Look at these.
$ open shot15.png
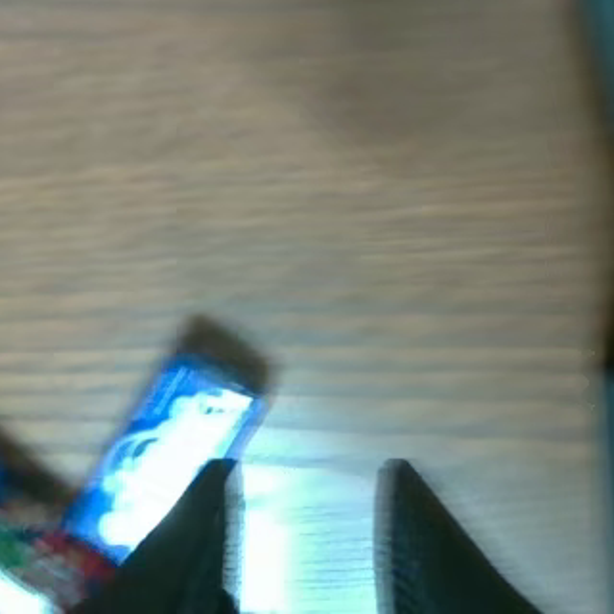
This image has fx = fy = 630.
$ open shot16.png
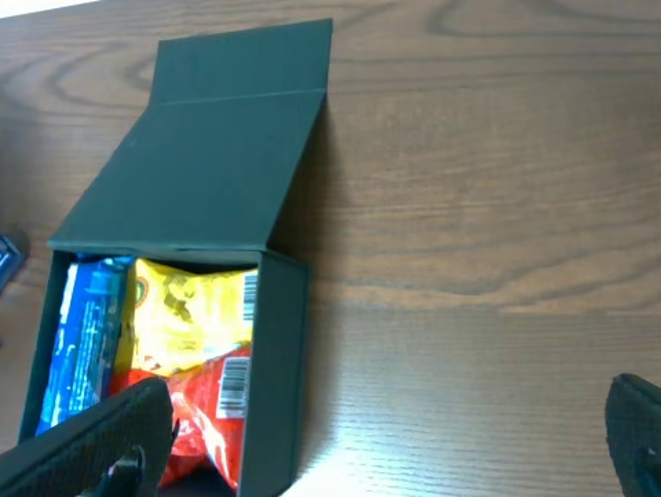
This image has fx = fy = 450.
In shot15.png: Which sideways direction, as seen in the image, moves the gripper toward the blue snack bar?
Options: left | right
left
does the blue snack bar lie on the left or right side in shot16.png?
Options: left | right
left
